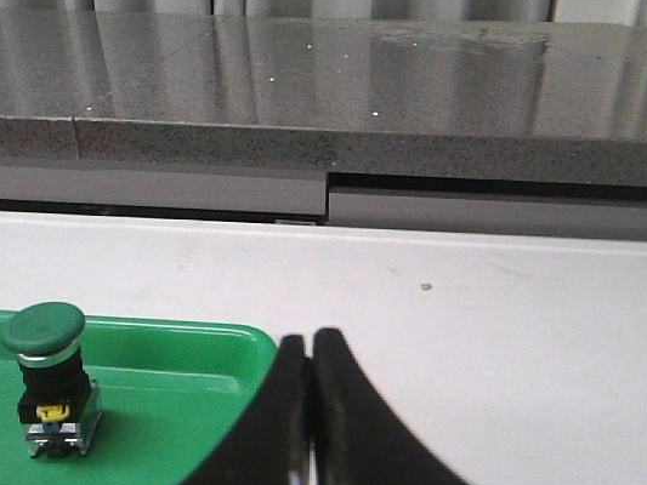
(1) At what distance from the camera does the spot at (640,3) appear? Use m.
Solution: about 0.990 m
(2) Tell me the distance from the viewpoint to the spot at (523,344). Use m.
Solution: about 0.419 m
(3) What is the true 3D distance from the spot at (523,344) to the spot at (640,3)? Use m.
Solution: about 0.830 m
